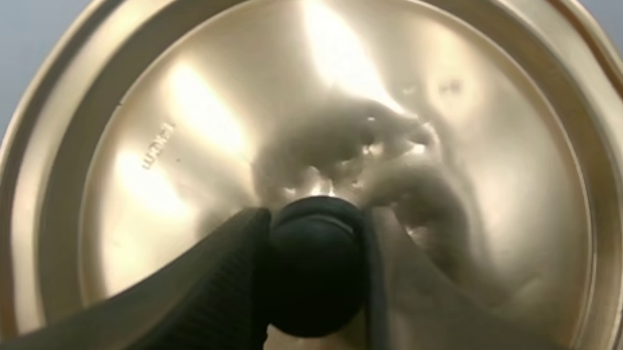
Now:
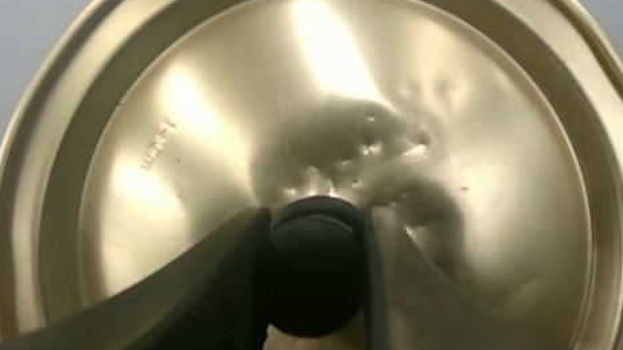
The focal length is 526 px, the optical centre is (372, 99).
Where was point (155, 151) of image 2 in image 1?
moved
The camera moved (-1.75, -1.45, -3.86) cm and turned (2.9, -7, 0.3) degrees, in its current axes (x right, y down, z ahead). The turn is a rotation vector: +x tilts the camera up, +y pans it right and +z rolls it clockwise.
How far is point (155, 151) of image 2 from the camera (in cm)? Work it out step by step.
In image 1: it moved, so can't triangulate
Depth by eye ~ 14.3 cm
